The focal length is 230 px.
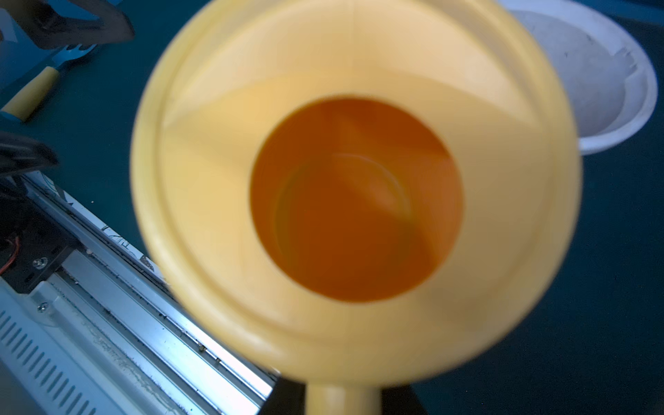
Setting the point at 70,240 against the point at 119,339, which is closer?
the point at 119,339

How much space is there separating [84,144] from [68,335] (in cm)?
25.7

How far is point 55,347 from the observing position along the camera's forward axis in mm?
256

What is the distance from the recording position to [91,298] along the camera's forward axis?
27.6 centimetres

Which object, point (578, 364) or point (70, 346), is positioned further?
point (70, 346)

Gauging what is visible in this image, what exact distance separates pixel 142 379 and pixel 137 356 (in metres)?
0.022

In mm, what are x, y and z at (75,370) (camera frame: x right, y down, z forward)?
(-271, 173, 247)

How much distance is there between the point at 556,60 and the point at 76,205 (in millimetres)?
603

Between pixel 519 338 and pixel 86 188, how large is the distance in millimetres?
572

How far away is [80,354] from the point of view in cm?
25.3

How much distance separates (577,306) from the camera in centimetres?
25.0

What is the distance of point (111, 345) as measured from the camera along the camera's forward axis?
0.836ft

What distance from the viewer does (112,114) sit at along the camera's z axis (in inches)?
14.92

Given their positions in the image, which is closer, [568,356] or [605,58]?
[605,58]

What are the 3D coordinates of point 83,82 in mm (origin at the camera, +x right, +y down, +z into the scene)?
(-443, -187, 412)

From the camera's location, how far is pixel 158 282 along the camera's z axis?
28.4cm

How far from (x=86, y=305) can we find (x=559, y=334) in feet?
1.718

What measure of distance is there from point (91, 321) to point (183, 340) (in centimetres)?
11.4

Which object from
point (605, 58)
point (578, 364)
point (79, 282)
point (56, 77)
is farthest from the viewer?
point (56, 77)

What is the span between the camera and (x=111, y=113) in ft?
1.246

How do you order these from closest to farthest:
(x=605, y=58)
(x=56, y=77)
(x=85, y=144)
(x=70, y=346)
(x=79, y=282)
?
(x=605, y=58) < (x=70, y=346) < (x=79, y=282) < (x=85, y=144) < (x=56, y=77)

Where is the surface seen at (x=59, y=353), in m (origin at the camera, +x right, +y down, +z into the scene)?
(-0.297, 0.161, 0.253)

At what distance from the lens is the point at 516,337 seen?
0.242 meters
